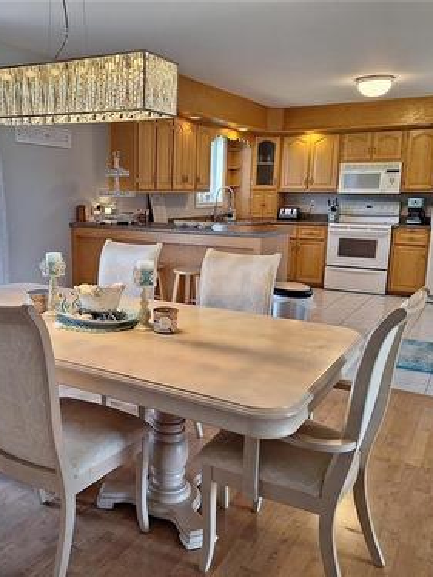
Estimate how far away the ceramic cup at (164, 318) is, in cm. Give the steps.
Edges: (165, 305), (165, 334)
Real span ~ 11.8 cm
Apparent span = 334 - 305 = 29 px
Focal length ~ 510 px
Depth = focal length * real span / apparent span = 510 * 11.8 / 29 = 207.5 cm
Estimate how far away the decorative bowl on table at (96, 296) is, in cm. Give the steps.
Edges: (74, 292), (124, 290)
Real span ~ 21.7 cm
Apparent span = sqrt((124 - 74)**2 + (292 - 290)**2) = 50 px
Depth = focal length * real span / apparent span = 510 * 21.7 / 50 = 221.3 cm
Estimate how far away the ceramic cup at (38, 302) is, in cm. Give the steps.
Edges: (40, 288), (40, 313)
Real span ~ 12.0 cm
Apparent span = 313 - 288 = 25 px
Depth = focal length * real span / apparent span = 510 * 12.0 / 25 = 244.8 cm
